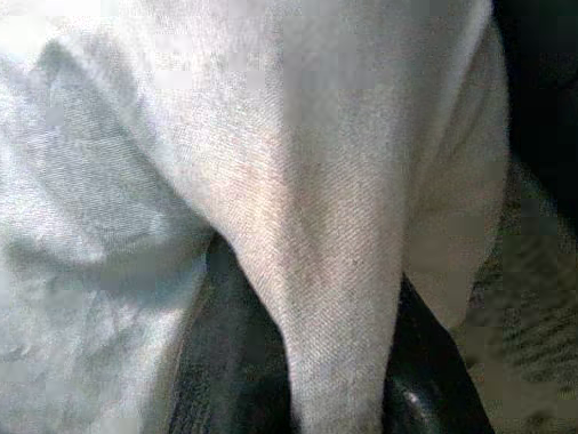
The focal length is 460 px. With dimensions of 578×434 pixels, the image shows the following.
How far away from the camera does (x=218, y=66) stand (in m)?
0.063

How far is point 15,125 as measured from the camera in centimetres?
7.6

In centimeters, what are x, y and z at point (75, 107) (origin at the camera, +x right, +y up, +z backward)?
(-3.4, 1.7, -7.2)

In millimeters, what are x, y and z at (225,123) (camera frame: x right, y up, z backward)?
(-9, 12, -62)

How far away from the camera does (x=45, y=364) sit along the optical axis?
9.4 centimetres

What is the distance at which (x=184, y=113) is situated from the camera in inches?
2.54

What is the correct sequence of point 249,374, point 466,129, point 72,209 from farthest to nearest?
point 466,129 > point 72,209 > point 249,374

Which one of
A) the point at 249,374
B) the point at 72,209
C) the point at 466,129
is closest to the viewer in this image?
the point at 249,374

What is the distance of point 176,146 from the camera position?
0.066m

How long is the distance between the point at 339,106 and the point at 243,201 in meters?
0.018

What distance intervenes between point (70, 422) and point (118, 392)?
16 millimetres

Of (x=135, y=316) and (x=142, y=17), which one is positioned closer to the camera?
(x=142, y=17)

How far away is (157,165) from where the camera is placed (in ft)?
0.237

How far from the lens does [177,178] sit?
0.069 meters

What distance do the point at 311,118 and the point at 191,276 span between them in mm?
41

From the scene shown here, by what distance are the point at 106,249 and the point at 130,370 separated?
0.029 meters

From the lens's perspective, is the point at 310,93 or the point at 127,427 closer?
the point at 310,93

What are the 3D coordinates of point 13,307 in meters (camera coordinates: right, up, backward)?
(-0.055, -0.018, -0.090)

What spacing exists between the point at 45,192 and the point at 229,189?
39 mm

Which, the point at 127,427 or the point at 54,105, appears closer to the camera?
the point at 54,105

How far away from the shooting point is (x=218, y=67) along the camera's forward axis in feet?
0.208

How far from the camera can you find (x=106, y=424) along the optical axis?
0.325 feet
